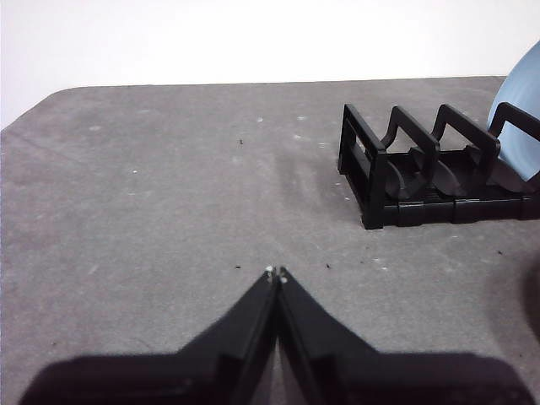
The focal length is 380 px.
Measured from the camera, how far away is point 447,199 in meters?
0.355

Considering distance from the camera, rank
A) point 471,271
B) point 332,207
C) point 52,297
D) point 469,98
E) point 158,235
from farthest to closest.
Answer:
1. point 469,98
2. point 332,207
3. point 158,235
4. point 471,271
5. point 52,297

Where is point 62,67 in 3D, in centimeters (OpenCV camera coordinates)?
(-39.2, -24.8, 70.6)

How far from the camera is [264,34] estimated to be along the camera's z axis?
0.700 meters

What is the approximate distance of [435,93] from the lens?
0.682 metres

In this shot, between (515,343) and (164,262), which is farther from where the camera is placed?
(164,262)

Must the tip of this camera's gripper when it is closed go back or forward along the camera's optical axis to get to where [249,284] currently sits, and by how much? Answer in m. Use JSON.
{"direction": "forward", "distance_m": 0.170}

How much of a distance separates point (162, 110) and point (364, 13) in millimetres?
399

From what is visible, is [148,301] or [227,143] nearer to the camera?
[148,301]

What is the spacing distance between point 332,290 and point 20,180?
0.366m

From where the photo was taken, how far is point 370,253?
0.323 metres

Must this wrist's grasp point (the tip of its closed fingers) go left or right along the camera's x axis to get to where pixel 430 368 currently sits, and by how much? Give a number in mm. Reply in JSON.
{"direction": "right", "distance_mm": 21}

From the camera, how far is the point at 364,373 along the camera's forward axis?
53 millimetres

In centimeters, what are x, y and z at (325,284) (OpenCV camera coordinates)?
(3.7, 6.3, 29.3)

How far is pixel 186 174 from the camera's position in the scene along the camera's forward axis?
0.440m

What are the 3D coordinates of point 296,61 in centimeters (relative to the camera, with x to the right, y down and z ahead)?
(3.8, -27.0, 73.0)

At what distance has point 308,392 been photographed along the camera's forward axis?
7.4cm

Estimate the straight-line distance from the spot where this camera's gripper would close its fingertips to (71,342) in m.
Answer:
0.196

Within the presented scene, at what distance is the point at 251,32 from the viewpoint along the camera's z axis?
697 millimetres

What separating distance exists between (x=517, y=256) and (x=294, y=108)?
1.322 feet

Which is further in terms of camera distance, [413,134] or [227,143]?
[227,143]

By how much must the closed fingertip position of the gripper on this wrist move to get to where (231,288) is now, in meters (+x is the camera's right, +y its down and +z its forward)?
(-0.035, 0.035, 0.166)

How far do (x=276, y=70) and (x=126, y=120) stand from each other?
303mm

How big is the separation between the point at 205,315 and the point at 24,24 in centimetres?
67.7

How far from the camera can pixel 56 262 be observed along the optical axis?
1.032 ft

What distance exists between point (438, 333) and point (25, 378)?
0.851 ft

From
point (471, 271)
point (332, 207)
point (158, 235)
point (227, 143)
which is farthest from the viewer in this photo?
point (227, 143)
